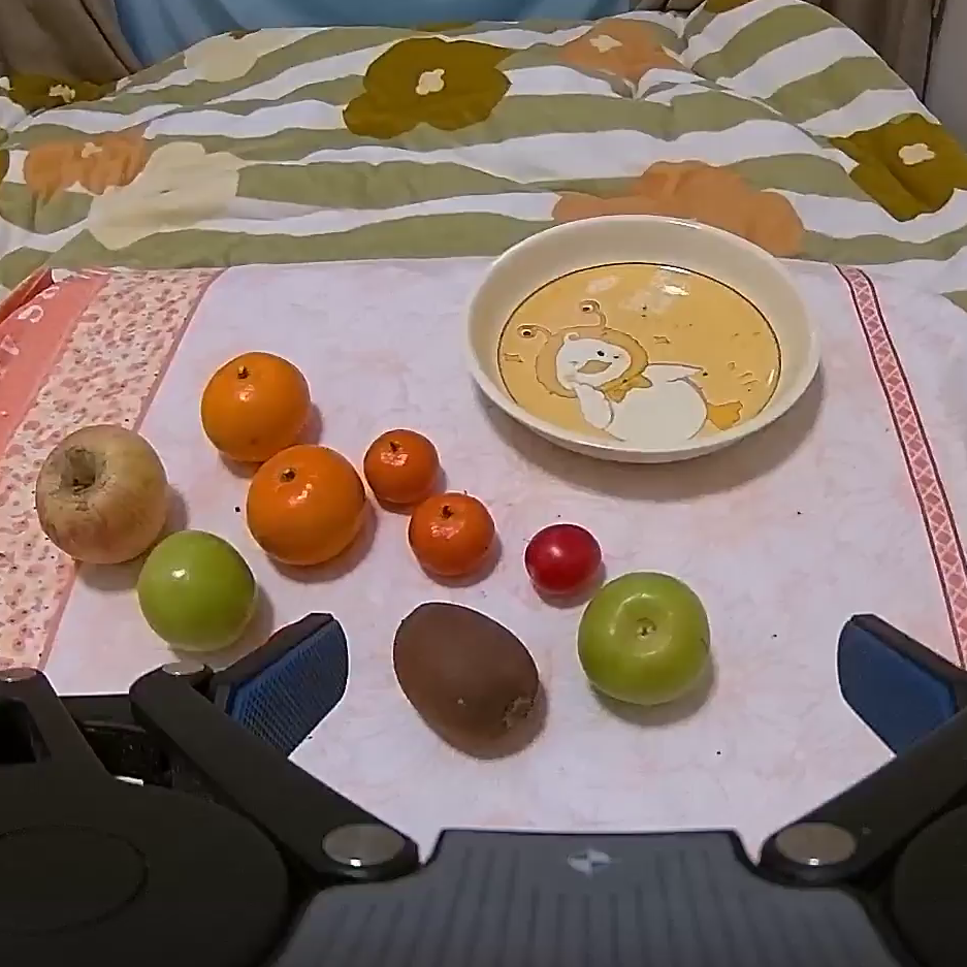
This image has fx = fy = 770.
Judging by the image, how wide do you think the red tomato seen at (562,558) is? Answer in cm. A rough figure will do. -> 3
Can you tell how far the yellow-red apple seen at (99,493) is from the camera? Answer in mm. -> 317
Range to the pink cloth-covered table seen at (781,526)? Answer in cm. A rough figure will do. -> 37
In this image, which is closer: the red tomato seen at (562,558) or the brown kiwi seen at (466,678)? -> brown kiwi
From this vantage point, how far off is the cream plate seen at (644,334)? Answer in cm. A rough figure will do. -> 45
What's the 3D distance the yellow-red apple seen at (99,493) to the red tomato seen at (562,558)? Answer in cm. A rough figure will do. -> 22
